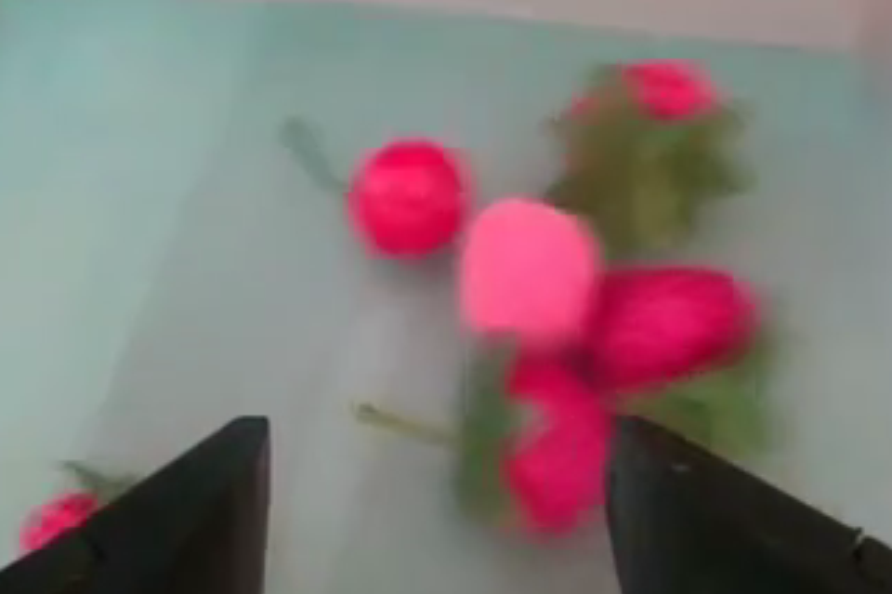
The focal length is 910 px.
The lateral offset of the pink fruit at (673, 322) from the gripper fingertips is 44 millimetres to the right.
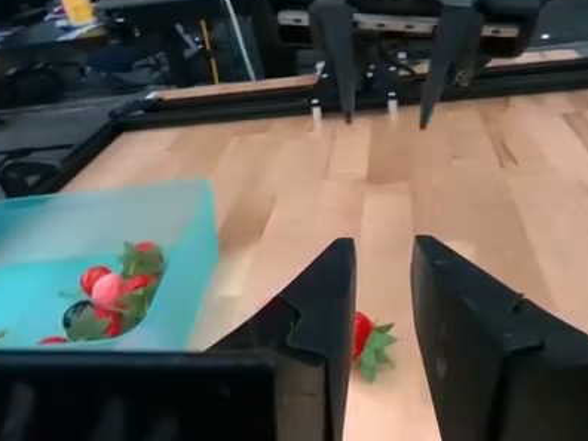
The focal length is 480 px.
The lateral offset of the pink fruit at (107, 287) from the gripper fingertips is 195 millimetres to the left.
